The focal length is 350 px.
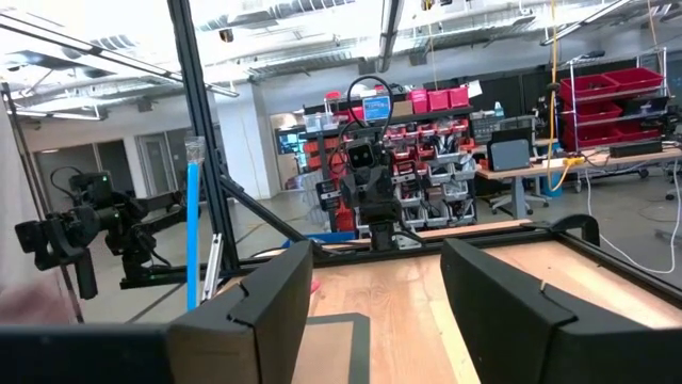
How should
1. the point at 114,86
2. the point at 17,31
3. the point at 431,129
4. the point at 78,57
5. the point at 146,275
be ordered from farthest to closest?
the point at 114,86
the point at 78,57
the point at 17,31
the point at 431,129
the point at 146,275

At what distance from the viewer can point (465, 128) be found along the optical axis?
7.323 feet

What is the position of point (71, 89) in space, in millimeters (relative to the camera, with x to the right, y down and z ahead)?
(-3388, -1321, 4297)

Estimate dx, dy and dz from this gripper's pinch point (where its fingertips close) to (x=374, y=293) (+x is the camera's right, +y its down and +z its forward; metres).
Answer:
(0.048, 0.158, 0.506)

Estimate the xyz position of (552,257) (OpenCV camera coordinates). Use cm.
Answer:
(39.8, 11.9, 64.9)

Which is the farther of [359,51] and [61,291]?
[359,51]

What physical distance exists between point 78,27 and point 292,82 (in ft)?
8.627

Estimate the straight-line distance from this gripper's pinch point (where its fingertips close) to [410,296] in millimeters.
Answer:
511

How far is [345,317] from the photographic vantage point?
0.548 metres

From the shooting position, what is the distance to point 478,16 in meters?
4.392

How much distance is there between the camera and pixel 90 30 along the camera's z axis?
11.246 ft

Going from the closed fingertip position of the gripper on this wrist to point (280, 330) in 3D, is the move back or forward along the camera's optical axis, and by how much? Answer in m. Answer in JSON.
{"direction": "back", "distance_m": 0.037}

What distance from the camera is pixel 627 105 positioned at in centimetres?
408.0

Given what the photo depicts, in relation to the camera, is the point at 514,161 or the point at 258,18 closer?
the point at 514,161

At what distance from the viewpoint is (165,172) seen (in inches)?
198.11

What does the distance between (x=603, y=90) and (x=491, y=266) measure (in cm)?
525.6

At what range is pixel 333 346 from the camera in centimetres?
47.4

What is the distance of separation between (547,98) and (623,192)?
1399mm

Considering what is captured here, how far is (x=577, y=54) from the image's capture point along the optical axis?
465.6 centimetres

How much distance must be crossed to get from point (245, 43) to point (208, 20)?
0.897 meters

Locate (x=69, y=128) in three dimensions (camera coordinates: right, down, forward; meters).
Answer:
(-3.850, -0.931, 4.845)

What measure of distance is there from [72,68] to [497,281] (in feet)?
17.526

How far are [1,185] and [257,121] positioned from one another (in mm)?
3609

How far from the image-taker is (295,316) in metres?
0.084

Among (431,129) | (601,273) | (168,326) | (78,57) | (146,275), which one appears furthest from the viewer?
(78,57)

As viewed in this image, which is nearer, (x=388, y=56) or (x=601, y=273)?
(x=601, y=273)

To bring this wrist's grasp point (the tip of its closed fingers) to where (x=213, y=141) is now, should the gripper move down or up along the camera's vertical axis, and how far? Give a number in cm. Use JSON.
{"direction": "up", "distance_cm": 13.6}
